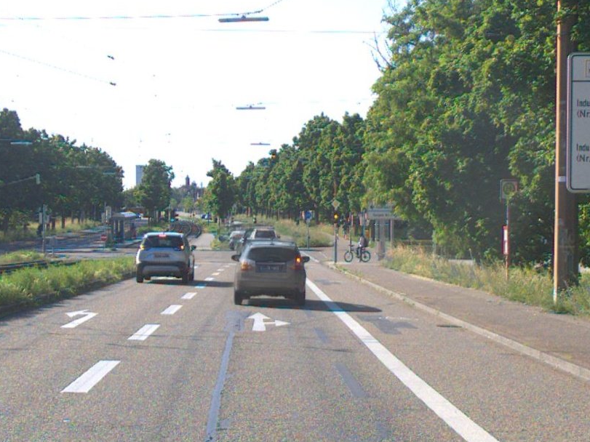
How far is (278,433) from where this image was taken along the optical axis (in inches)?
352

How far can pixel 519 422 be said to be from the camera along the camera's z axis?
9.84 metres

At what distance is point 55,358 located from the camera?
47.4ft

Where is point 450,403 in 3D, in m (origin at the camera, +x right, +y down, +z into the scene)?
(1.45, 1.62, 10.95)

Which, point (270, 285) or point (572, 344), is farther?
point (270, 285)

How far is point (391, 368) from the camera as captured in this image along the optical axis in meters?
13.8

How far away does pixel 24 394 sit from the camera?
11.0 m

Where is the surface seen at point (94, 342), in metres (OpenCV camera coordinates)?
(-2.83, 1.63, 16.62)

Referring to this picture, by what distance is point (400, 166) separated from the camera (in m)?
45.4

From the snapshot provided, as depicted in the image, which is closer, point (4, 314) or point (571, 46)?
point (4, 314)

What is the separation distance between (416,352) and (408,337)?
2.63 m

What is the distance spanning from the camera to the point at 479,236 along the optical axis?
133ft

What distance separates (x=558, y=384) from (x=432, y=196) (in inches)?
1069

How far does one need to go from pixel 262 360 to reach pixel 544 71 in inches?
590

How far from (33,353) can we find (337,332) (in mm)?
5791

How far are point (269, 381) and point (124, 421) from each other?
3.02m

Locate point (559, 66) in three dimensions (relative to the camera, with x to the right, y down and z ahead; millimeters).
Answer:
(5867, -3266, 25957)

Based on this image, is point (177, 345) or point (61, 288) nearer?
point (177, 345)

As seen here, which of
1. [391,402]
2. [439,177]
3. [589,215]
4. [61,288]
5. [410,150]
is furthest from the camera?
[410,150]

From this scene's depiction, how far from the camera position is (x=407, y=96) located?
4420 centimetres

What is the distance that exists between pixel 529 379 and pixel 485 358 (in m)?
2.28

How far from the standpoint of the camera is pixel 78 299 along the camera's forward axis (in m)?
26.7

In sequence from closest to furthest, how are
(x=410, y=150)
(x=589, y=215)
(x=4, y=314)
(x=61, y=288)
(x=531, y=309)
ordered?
1. (x=4, y=314)
2. (x=531, y=309)
3. (x=61, y=288)
4. (x=589, y=215)
5. (x=410, y=150)
